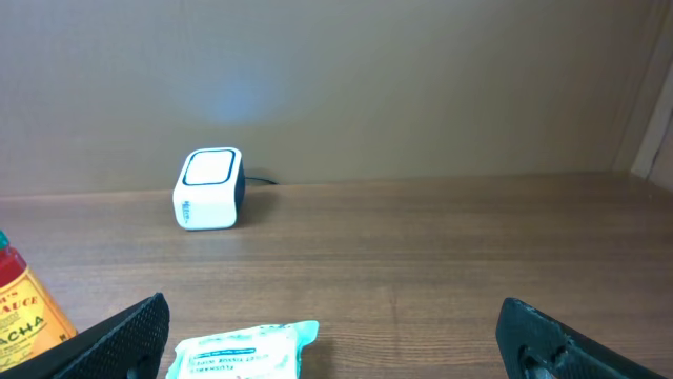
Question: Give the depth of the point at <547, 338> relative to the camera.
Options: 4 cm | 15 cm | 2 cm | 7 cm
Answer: 7 cm

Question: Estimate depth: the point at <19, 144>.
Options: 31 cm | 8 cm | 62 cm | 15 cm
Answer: 62 cm

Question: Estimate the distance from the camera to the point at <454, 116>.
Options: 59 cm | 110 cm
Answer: 59 cm

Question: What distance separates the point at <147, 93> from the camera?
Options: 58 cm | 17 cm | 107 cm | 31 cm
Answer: 58 cm

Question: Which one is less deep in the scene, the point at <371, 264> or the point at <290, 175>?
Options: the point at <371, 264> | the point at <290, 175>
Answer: the point at <371, 264>

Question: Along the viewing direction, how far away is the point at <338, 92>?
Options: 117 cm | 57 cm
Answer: 57 cm

